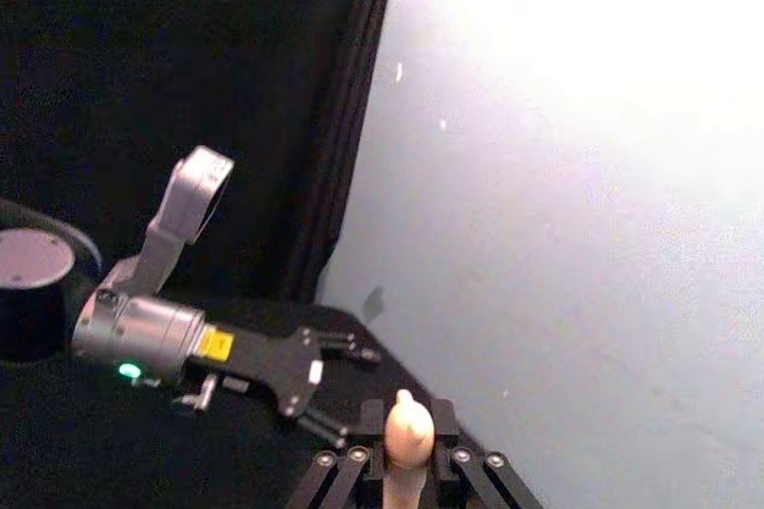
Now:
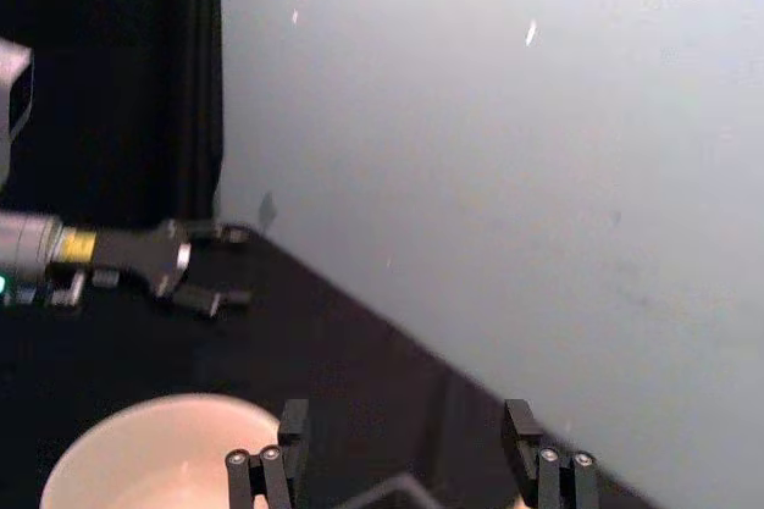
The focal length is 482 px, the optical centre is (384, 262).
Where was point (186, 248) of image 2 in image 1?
[318, 365]
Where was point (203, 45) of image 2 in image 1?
[341, 136]
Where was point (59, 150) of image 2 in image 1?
hidden
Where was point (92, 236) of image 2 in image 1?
[230, 336]
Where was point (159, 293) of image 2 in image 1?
[287, 413]
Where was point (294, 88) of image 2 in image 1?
[427, 191]
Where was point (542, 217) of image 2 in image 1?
[720, 396]
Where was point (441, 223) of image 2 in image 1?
[579, 369]
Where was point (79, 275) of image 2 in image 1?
[211, 379]
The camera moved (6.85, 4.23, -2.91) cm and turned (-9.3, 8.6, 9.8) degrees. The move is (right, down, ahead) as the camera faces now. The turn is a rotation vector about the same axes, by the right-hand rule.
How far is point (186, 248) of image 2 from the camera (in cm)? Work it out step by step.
Same point in image 1: (318, 365)
Lens distortion: small
Corrected for the turn = (318, 365) rotated by (9.3, -8.6, -9.8) degrees = (257, 303)
Shift in x = 257 − 186 = 71 px
Pixels from centre = 257 − 384 = -127 px
Depth = (focal length × move right − pixels from centre × move ahead) ÷ shift = (482 × 6.85 − (-127) × (-2.91)) ÷ 71 = (3301.7 − 369.57) ÷ 71 = 2932.13 ÷ 71 = 41.3 cm
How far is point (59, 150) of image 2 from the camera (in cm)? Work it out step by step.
Same point in image 1: hidden, so can't triangulate
Depth by eye ≈ 85.7 cm
